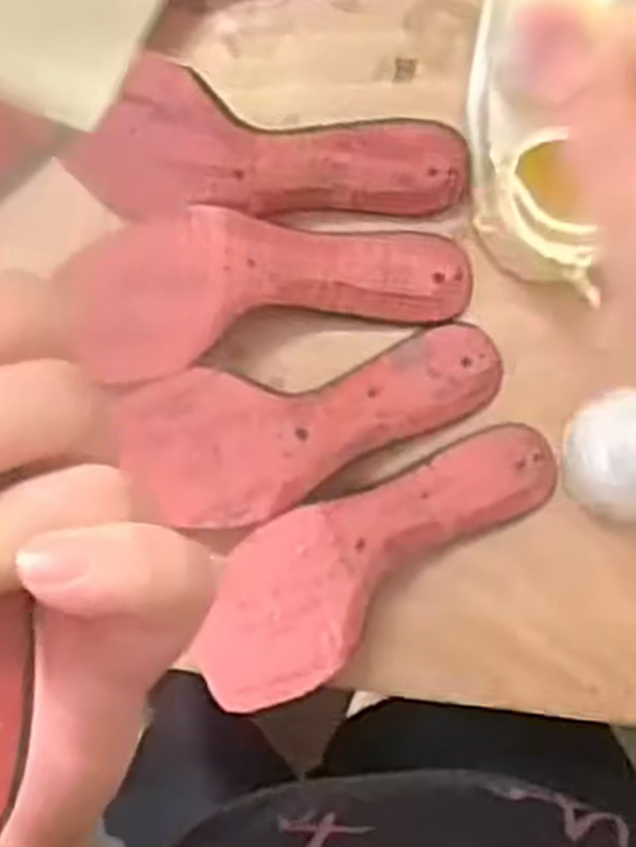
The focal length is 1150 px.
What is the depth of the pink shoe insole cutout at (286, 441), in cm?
60.3
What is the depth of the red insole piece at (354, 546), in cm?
59.9
